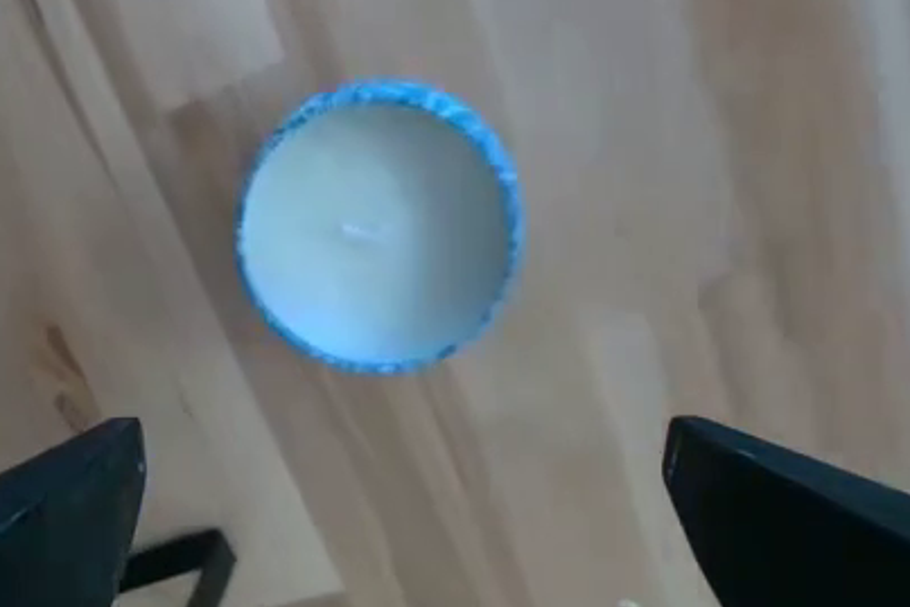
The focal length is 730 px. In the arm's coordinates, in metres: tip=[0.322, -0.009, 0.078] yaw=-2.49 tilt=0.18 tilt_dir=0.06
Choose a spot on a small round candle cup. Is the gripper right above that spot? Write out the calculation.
Small round candle cup: pixel (378, 226)
Going straight down, the gripper lands at: (435, 340)
Error right in the image ≈ -0.013 m
Error up in the image ≈ 0.024 m
Image right, in the arm's axes = (cos(yaw), sin(yaw)) = (cos(-2.49), sin(-2.49)) = (-0.795, -0.606)
Image up, in the arm's axes = (-sin(yaw), cos(yaw)) = (0.606, -0.795)
Move = error right · image right + error up · image up = -0.013 · (-0.795, -0.606) + 0.024 · (0.606, -0.795) = (0.025, -0.011) m
Goal = tip + move = (0.322, -0.009) + (0.025, -0.011) = (0.347, -0.020) m
Distance to move = √(0.025² + (-0.011)²) = 0.027 m
Lined up (within 0.02 m)? 0.027 ≥ 0.02, so no
